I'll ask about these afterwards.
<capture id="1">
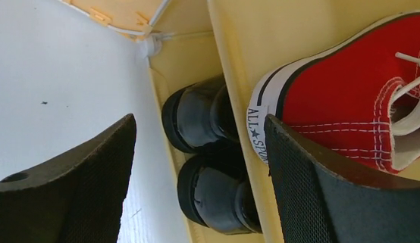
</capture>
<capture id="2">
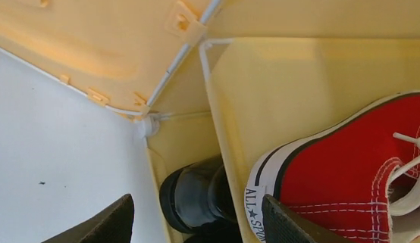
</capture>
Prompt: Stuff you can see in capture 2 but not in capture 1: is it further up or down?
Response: Up.

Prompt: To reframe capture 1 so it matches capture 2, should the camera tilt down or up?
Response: Up.

